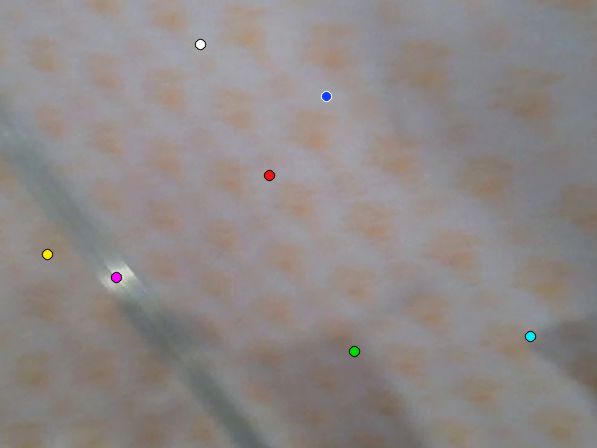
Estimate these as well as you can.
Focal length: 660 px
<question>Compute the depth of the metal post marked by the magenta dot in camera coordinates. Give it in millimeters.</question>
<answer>973 mm</answer>
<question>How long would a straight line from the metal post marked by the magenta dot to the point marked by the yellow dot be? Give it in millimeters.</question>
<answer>104 mm</answer>
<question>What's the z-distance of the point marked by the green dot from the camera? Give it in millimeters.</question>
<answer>844 mm</answer>
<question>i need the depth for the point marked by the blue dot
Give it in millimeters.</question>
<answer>666 mm</answer>
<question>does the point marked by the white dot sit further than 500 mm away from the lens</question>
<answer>Yep</answer>
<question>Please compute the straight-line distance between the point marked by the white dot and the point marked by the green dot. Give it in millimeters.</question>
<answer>420 mm</answer>
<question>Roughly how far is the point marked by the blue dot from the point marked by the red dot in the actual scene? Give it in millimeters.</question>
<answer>132 mm</answer>
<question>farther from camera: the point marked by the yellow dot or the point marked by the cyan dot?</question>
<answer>The point marked by the yellow dot</answer>
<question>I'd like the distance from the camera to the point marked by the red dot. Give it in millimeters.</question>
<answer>759 mm</answer>
